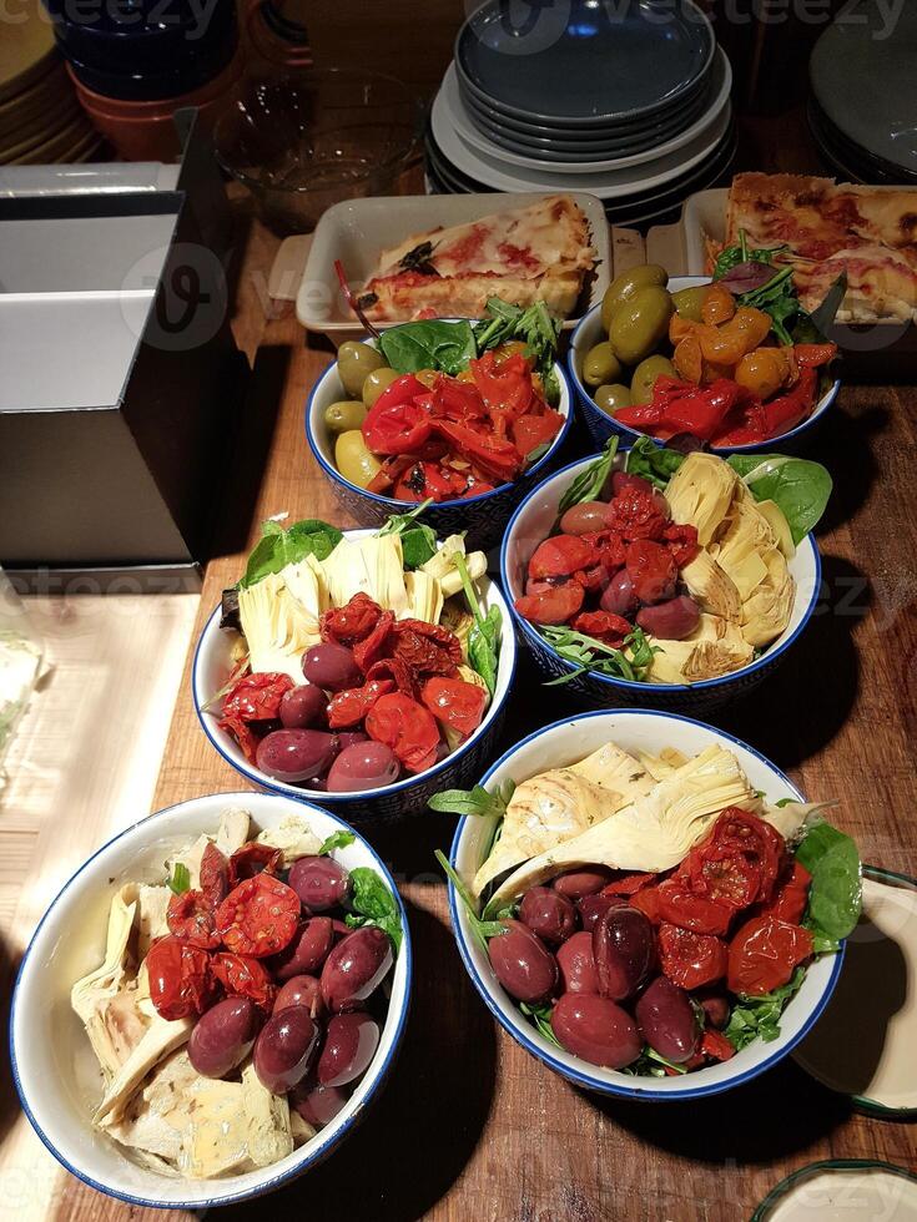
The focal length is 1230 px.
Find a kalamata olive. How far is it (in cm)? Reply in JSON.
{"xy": [595, 1030], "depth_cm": 38.1}
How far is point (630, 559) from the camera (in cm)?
48.0
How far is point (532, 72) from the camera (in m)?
0.718
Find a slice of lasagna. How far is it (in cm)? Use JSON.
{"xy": [487, 266], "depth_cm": 64.0}
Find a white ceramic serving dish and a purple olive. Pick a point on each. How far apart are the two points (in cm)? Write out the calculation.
White ceramic serving dish: at (81, 950), depth ~ 41.7 cm
Purple olive: at (623, 952), depth ~ 38.4 cm
Offset across the image ~ 18.0 cm
Depth offset = 41.7 - 38.4 = 3.3 cm
Straight-line distance = sqrt(offset across the image**2 + depth offset**2) = sqrt(18.0**2 + 3.3**2) = 18.3 cm
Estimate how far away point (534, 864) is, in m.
0.411
